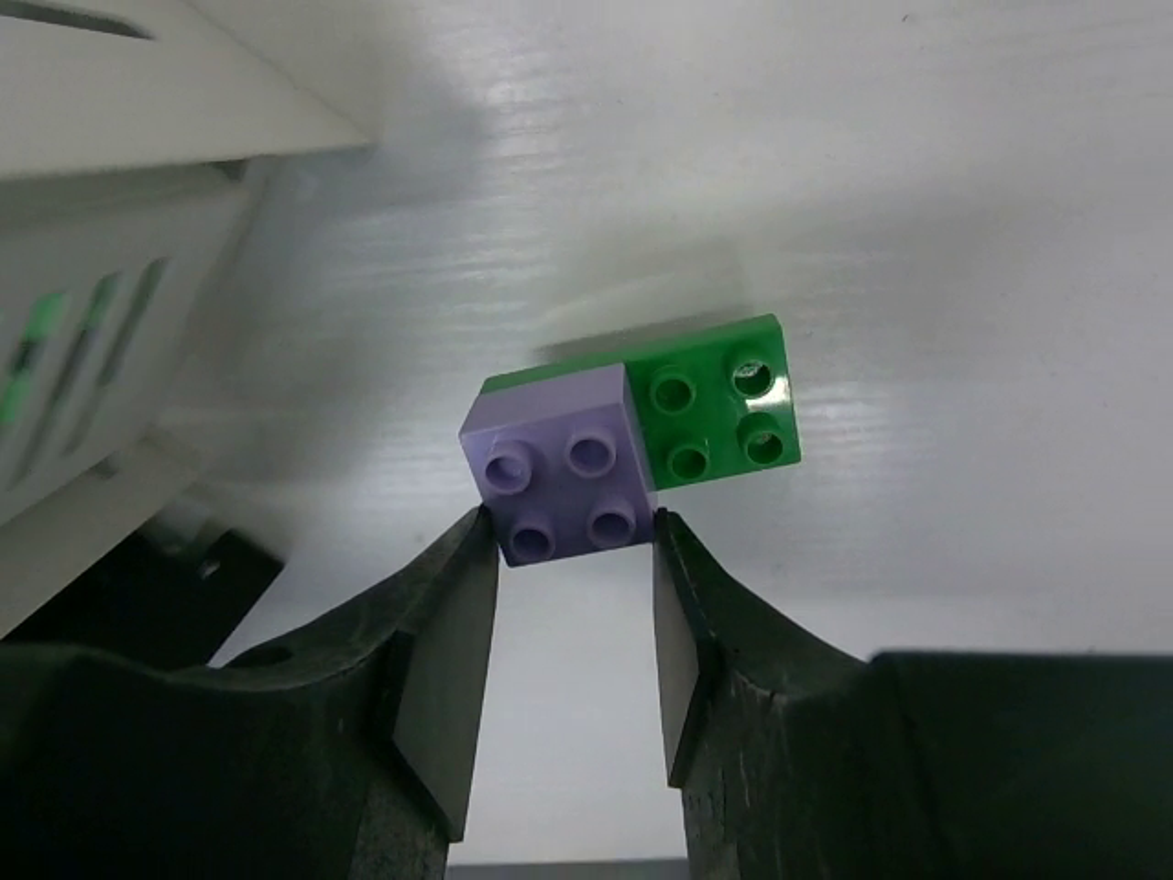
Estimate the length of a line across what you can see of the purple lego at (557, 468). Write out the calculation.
Actual size: about 3.5 cm
Edge pixels: (538, 381), (577, 555)
Size in pixels = sqrt((577 - 538)^2 + (555 - 381)^2) = 178 px
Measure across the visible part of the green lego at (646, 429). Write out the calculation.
Actual size: about 3.1 cm
Edge pixels: (629, 349), (660, 489)
Size in pixels = sqrt((660 - 629)^2 + (489 - 349)^2) = 143 px
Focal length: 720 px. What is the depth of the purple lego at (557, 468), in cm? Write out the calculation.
Distance from the camera = focal length * actual size / size in pixels = 720 * 3.5 / 178 = 14.2 cm
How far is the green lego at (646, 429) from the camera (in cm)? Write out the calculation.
Distance from the camera = focal length * actual size / size in pixels = 720 * 3.1 / 143 = 15.6 cm
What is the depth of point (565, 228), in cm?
16.3
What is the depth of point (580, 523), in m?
0.138
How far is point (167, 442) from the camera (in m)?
0.194
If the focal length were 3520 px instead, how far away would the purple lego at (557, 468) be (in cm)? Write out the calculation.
Distance from the camera = focal length * actual size / size in pixels = 3520 * 3.5 / 178 = 69.2 cm
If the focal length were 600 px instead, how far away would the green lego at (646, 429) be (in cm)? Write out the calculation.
Distance from the camera = focal length * actual size / size in pixels = 600 * 3.1 / 143 = 13.0 cm
